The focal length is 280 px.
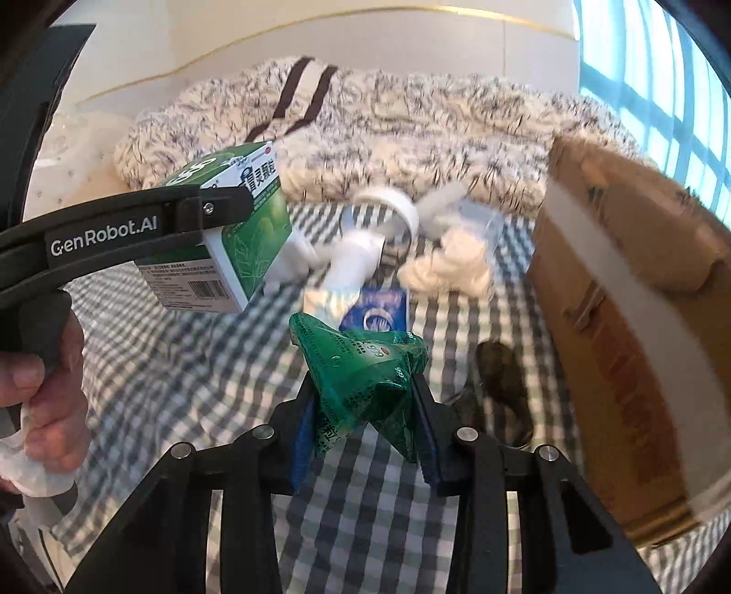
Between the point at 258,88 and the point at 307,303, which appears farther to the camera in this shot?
the point at 258,88

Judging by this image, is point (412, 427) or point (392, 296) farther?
point (392, 296)

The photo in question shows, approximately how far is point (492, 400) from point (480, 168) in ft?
1.066

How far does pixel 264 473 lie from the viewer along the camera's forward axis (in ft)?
0.201

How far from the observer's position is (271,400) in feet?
0.582

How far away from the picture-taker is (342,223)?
11.23 inches

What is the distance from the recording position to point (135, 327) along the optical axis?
0.781ft

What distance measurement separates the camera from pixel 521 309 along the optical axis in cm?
22.4

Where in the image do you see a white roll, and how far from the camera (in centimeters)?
(398, 208), 25.2 centimeters

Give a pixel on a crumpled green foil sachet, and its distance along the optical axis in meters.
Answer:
[366, 366], 0.102 meters

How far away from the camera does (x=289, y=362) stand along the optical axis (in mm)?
203

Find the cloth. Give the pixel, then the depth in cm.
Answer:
(183,366), 19.6 cm

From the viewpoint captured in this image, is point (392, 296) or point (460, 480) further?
point (392, 296)

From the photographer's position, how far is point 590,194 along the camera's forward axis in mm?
116

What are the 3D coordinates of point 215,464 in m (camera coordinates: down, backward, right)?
(0.044, -0.063, -0.042)

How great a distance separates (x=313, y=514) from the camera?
0.120 meters

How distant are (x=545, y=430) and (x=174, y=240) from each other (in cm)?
23.3

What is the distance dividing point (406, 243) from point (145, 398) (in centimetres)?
28.4

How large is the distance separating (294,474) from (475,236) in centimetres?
24.1

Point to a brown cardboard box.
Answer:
(640, 329)

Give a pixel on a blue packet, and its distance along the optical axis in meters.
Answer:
(379,311), 0.187 meters

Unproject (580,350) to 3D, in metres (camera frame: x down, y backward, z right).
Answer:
(0.029, -0.146, 0.144)

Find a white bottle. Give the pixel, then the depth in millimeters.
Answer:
(357, 261), 240 millimeters
